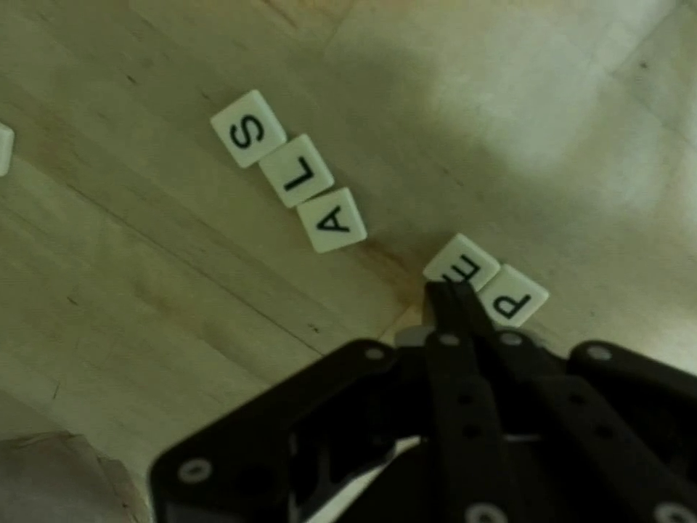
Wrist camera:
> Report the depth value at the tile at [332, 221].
17.8 centimetres
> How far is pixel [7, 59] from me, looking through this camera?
17.6 centimetres
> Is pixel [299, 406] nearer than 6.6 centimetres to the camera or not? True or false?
False
